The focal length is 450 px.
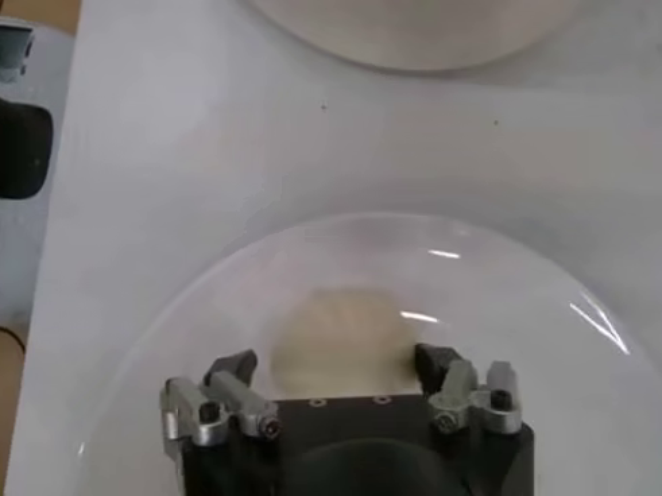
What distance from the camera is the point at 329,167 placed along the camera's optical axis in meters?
0.26

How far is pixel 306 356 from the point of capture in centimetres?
23.6

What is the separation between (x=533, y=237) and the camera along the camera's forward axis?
0.868ft

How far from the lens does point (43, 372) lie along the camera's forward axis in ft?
0.75

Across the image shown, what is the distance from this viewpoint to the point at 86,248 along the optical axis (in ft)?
0.80

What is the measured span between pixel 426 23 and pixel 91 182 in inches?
8.71

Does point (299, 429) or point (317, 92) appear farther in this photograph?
point (317, 92)

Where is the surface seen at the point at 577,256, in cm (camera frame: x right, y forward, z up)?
(14.3, 26.5, -0.5)

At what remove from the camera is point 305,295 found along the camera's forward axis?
24.1 centimetres

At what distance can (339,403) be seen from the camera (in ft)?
0.53

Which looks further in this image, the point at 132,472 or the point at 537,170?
the point at 537,170

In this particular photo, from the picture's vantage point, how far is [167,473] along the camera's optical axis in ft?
0.72

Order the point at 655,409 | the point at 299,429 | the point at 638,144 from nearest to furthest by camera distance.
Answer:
the point at 299,429 < the point at 655,409 < the point at 638,144

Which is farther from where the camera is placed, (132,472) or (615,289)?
(615,289)

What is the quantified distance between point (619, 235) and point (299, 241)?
18.9 centimetres

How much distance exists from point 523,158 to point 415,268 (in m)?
0.10

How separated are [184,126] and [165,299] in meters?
0.10

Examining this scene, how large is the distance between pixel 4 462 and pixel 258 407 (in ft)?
3.61

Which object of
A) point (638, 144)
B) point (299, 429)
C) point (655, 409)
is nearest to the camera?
point (299, 429)

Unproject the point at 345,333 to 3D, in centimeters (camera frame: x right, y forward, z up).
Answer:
(0.8, 23.8, -4.5)

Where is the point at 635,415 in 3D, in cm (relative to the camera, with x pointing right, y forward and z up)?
(16.5, 24.7, -9.1)

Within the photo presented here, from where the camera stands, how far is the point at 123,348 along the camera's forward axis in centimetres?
23.4

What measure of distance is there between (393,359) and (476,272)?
67 millimetres
